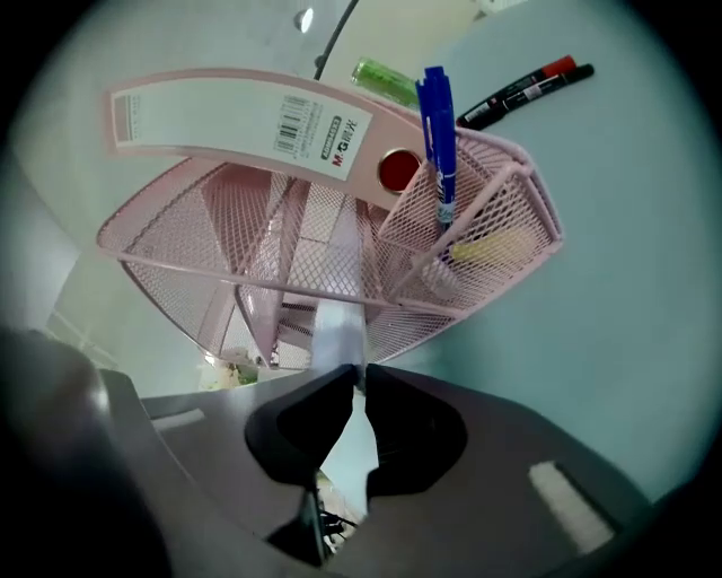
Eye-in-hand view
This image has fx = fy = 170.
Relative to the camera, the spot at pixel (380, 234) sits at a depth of 0.127 m.
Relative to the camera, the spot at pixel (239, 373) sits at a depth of 0.308 m.
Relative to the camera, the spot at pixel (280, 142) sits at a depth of 0.075 m.
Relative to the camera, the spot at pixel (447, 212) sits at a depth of 0.095 m.
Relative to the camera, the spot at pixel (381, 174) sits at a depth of 0.097 m.
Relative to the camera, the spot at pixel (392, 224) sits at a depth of 0.120 m.
